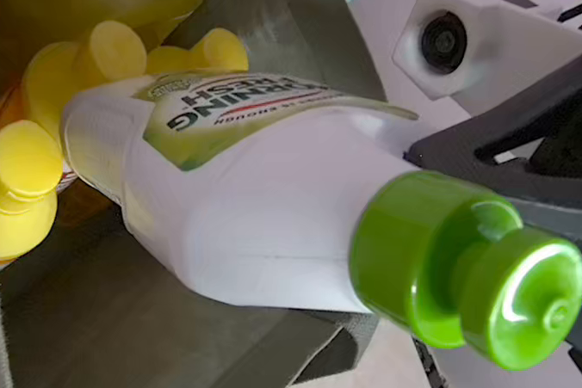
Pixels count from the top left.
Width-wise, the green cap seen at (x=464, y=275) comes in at one inch.
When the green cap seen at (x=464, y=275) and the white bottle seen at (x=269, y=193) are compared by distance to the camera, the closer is the green cap.
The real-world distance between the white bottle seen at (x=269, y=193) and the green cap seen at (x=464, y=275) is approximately two inches.
